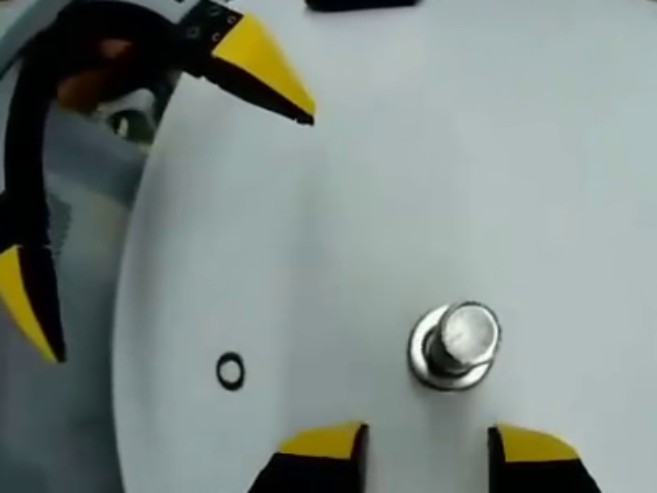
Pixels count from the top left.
Camera distance of point (x=578, y=25)? (in cm) Answer in JSON.

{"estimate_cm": 21.5}

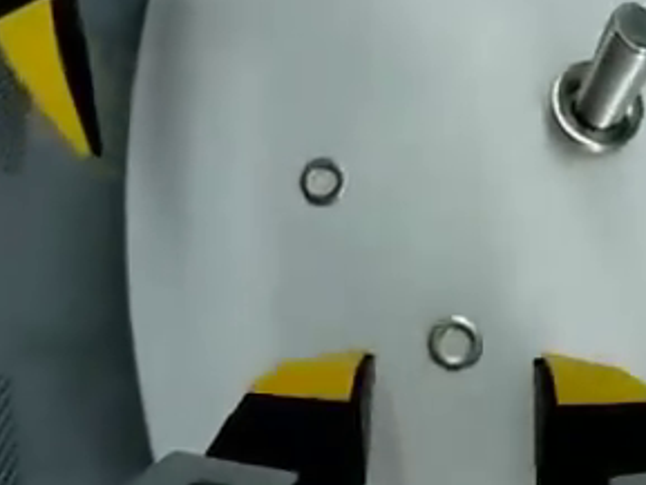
Camera distance of point (x=166, y=445)? (in cm) Answer in JSON.

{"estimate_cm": 18.7}

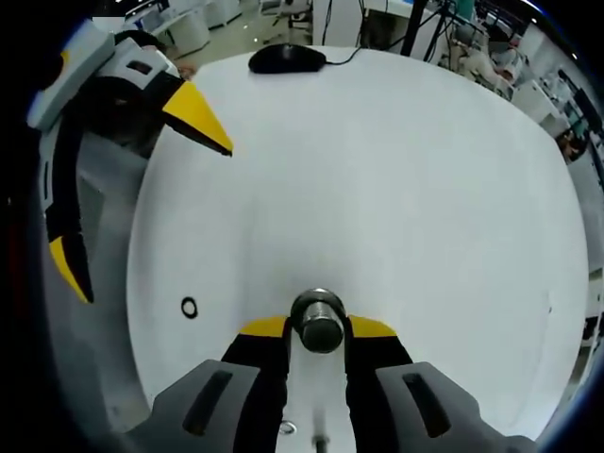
Camera distance of point (x=263, y=151)? (in cm) Answer in JSON.

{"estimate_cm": 17.5}

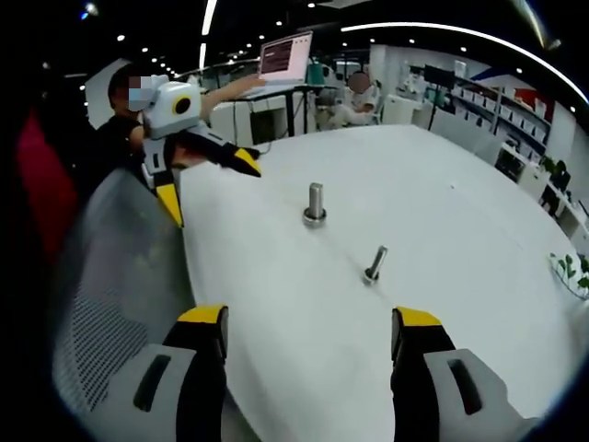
Camera distance of point (x=248, y=220)? (in cm) Answer in JSON.

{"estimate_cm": 31.1}

